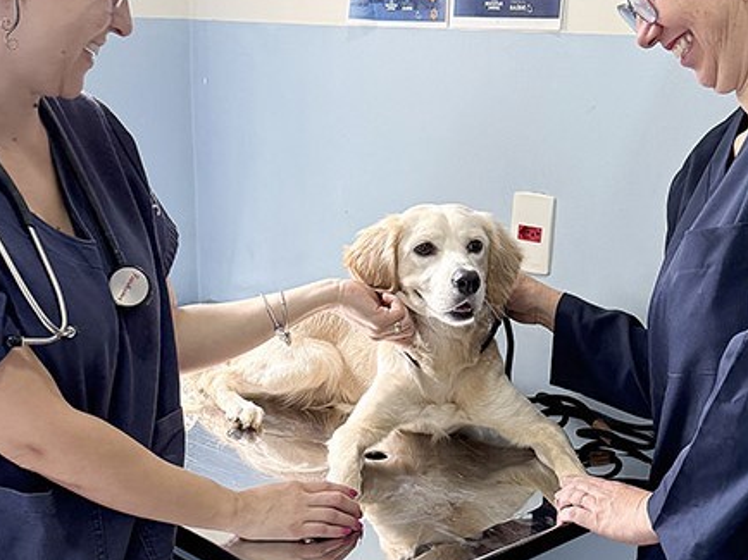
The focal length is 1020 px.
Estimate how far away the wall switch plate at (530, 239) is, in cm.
167.0
